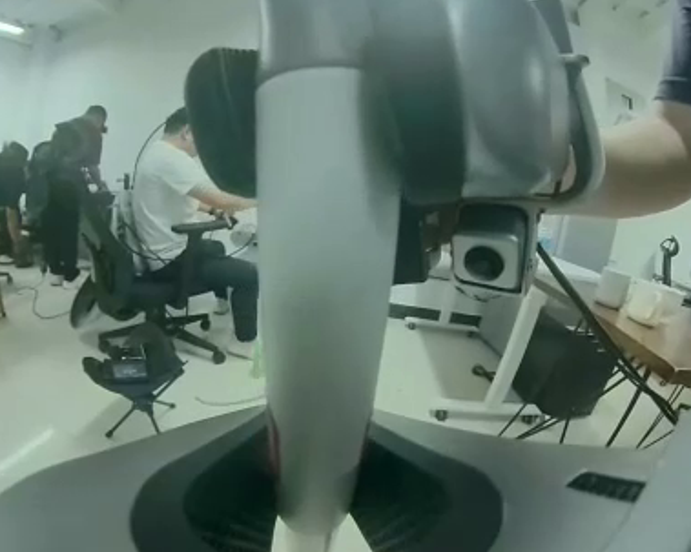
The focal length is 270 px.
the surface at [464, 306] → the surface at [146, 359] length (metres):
2.1
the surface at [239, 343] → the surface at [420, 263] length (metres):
1.5
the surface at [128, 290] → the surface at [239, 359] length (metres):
0.7
